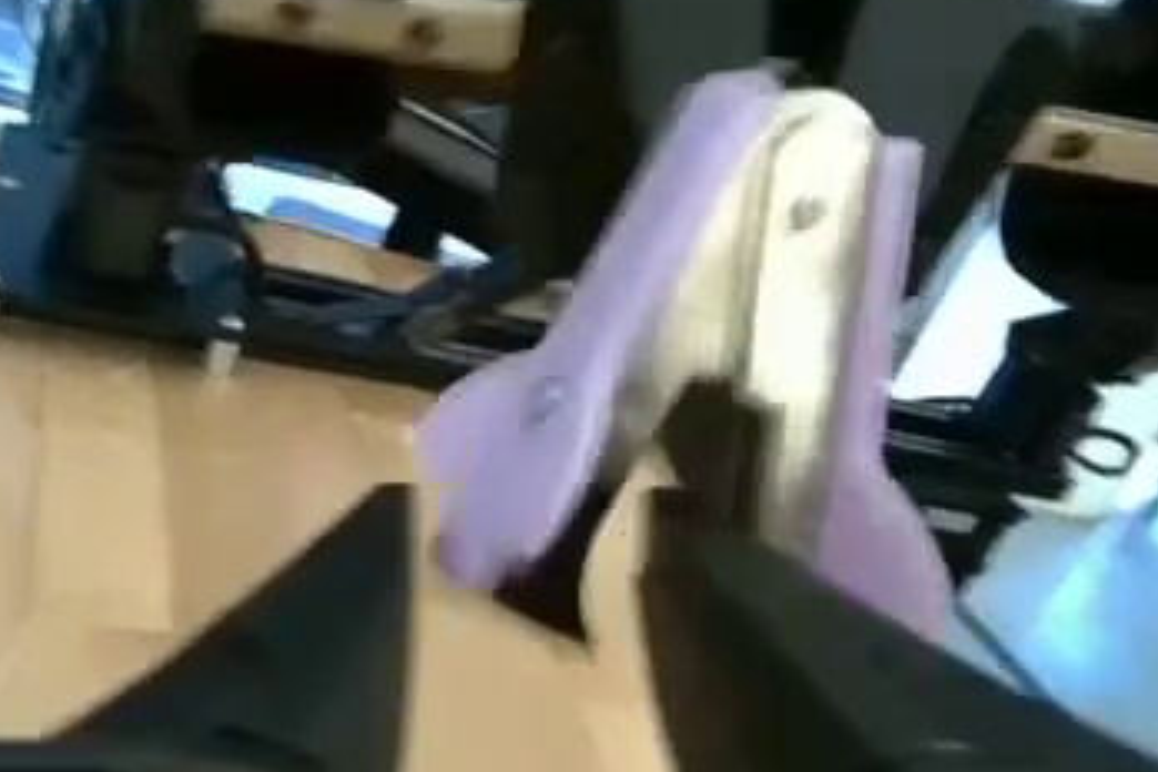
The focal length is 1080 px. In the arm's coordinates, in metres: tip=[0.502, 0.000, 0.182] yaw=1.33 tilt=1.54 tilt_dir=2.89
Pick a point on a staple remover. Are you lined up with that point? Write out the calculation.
Staple remover: pixel (713, 337)
Spot straight below the gripper: (522, 534)
Gap right in the image: about 0.011 m
Gap up in the image: about 0.005 m
Image right, in the arm's axes = (cos(yaw), sin(yaw)) = (cos(1.33), sin(1.33)) = (0.238, 0.971)
Image up, in the arm's axes = (-sin(yaw), cos(yaw)) = (-0.971, 0.238)
Move = gap right * image right + gap up * image up = 0.011 * (0.238, 0.971) + 0.005 * (-0.971, 0.238) = (-0.002, 0.012) m
New position = tip + move = (0.502, 0.000) + (-0.002, 0.012) = (0.500, 0.012) m
Distance to move = sqrt((-0.002)^2 + 0.012^2) = 0.012 m
Lined up (within 0.02 m)? 0.012 < 0.02, so yes
